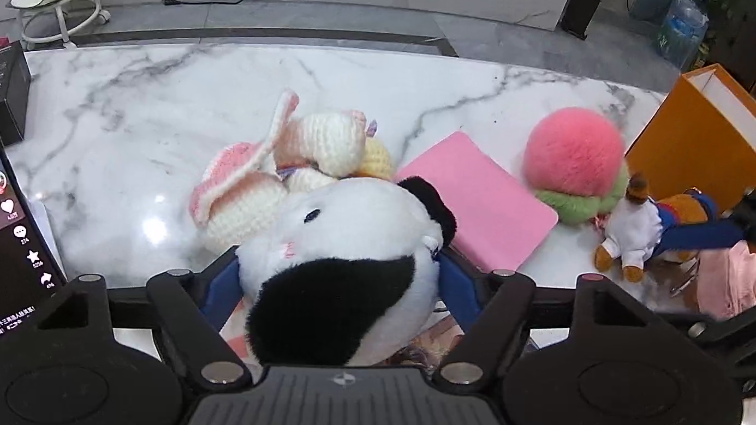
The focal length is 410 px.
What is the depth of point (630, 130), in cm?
39.9
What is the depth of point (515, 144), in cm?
34.2
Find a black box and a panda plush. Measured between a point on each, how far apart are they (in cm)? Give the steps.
Black box: at (6, 77), depth ≈ 24.5 cm
Panda plush: at (339, 281), depth ≈ 11.1 cm
Difference across the image ≈ 29.3 cm
Depth difference = 24.5 - 11.1 = 13.4 cm
Distance = sqrt(difference across the image^2 + depth difference^2) = sqrt(29.3^2 + 13.4^2) = 32.2 cm
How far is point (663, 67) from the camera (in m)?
1.662
